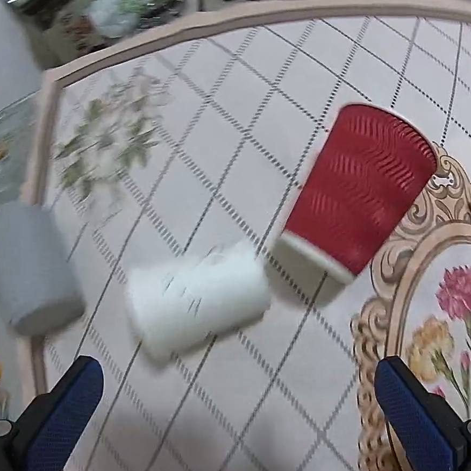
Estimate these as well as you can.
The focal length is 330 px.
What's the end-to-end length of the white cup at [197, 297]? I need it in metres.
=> 0.097 m
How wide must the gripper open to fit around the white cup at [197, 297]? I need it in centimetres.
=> 6.2 cm
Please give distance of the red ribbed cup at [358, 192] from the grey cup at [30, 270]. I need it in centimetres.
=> 25.9 cm
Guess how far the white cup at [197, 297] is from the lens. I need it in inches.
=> 8.4 in
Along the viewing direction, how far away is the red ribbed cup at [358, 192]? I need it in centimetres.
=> 19.7 cm
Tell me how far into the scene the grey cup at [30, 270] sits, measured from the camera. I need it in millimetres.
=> 239 mm
